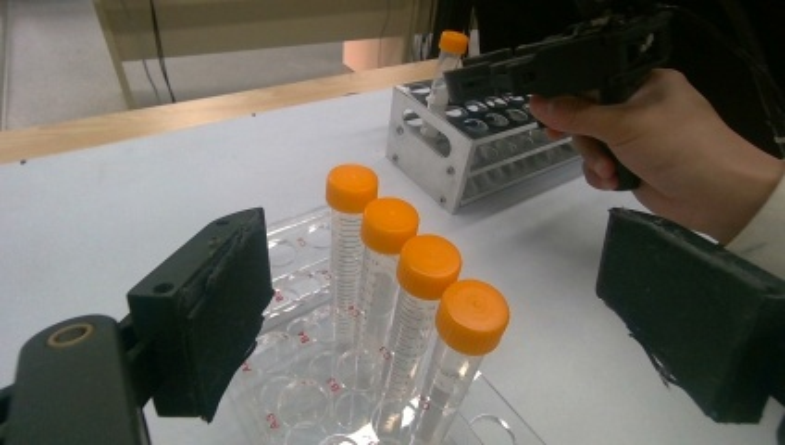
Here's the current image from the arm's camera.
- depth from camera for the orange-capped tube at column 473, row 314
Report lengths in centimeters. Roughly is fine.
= 12
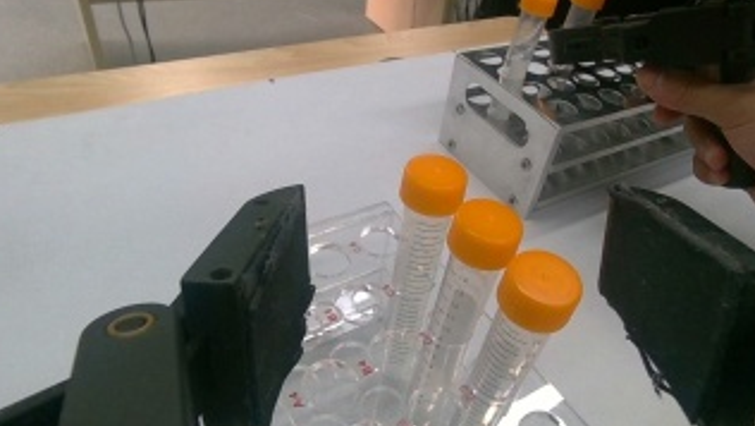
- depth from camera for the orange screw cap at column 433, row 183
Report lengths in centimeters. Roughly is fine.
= 16
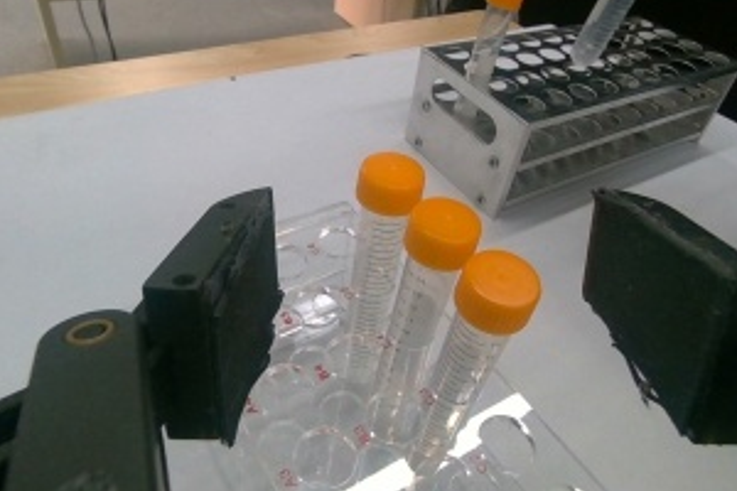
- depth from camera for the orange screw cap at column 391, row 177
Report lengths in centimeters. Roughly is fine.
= 16
